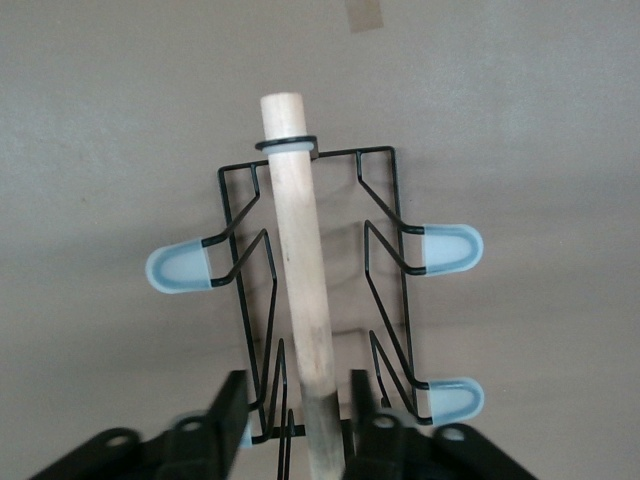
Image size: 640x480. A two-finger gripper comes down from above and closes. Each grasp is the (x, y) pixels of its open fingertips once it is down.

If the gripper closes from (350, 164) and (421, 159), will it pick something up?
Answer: No

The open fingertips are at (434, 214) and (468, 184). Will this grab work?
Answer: No

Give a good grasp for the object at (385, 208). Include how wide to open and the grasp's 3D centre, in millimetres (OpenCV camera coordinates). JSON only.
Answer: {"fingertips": [[382, 229], [383, 186]], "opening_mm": 33, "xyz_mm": [45, -27, 293]}

